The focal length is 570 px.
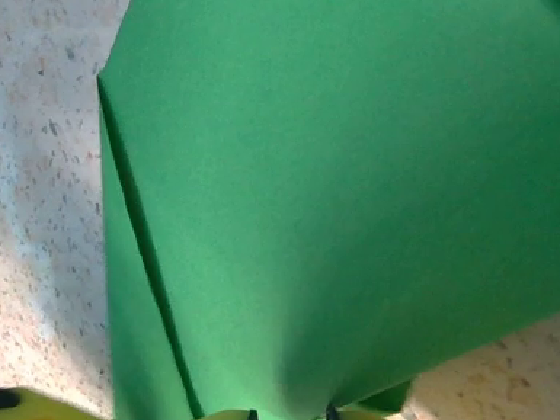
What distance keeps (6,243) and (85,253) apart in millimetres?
65

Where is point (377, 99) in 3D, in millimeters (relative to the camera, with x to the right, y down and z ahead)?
(14, -16, 84)

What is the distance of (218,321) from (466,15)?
0.277ft

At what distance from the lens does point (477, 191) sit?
0.249 feet

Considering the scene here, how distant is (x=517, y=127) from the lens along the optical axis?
7.0 cm

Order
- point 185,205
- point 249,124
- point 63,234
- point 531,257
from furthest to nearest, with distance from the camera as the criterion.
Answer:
point 63,234, point 185,205, point 249,124, point 531,257

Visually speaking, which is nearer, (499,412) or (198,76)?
(499,412)

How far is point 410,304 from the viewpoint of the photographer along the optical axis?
90mm

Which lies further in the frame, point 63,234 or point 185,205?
point 63,234

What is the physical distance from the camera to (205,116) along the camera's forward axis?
0.373ft

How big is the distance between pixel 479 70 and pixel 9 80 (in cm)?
15.9

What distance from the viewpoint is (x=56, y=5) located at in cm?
15.1

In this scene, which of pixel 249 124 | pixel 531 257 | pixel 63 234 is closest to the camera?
pixel 531 257

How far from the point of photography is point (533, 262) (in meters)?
0.07

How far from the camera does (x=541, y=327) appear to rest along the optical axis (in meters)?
0.08

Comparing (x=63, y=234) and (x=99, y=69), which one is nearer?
(x=99, y=69)

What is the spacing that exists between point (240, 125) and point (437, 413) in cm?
6.2

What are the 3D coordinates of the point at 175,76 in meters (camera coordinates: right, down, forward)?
(-0.021, -0.027, 0.118)

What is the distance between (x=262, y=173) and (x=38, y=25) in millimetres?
95

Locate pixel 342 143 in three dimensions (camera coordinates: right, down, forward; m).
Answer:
(0.010, -0.011, 0.091)

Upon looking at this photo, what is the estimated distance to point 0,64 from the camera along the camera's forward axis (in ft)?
0.60

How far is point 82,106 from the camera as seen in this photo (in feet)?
0.50
